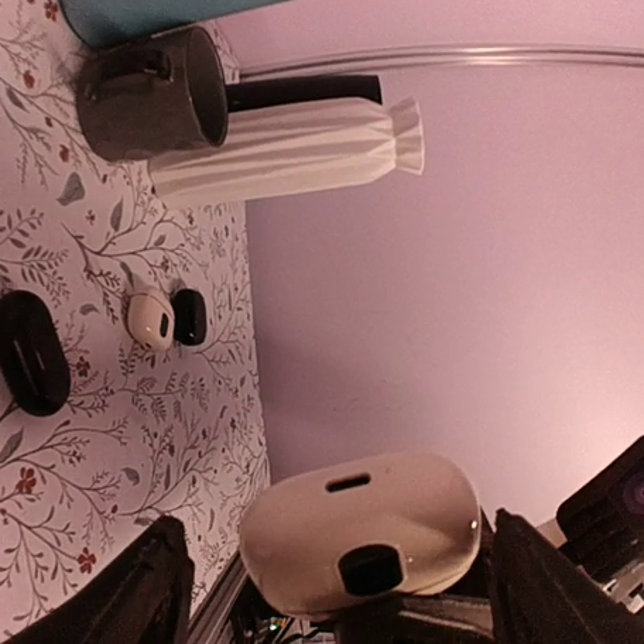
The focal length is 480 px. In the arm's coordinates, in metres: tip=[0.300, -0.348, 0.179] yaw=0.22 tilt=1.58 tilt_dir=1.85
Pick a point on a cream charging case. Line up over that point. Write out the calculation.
Cream charging case: pixel (341, 537)
Going straight down, the gripper lands at: (339, 542)
Offset right in the picture ≈ -0.012 m
Offset up in the picture ≈ -0.009 m
Picture right, in the arm's axes = (cos(yaw), sin(yaw)) = (cos(0.22), sin(0.22)) = (0.976, 0.218)
Picture up, in the arm's axes = (-sin(yaw), cos(yaw)) = (-0.218, 0.976)
Move = offset right · picture right + offset up · picture up = -0.012 · (0.976, 0.218) + (-0.009) · (-0.218, 0.976) = (-0.010, -0.011) m
Target = tip + move = (0.300, -0.348) + (-0.010, -0.011) = (0.290, -0.359) m
Distance to move = √((-0.010)² + (-0.011)²) = 0.015 m
Already lined up (within 0.02 m)? 0.015 < 0.02, so yes
